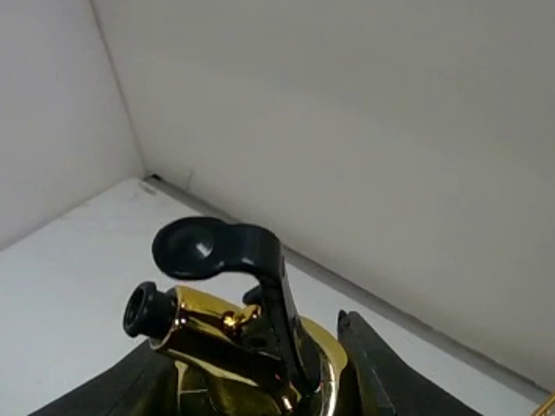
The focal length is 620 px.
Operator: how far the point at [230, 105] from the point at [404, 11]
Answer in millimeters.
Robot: about 277 millimeters
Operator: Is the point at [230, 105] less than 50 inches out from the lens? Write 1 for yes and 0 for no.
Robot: 1
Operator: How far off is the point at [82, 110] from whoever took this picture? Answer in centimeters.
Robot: about 86.5 centimeters
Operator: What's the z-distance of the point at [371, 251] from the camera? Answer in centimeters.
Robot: about 67.2 centimeters
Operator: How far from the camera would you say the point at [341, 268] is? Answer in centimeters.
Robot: about 72.7 centimeters
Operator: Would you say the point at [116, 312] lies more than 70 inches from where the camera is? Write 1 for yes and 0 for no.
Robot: 0
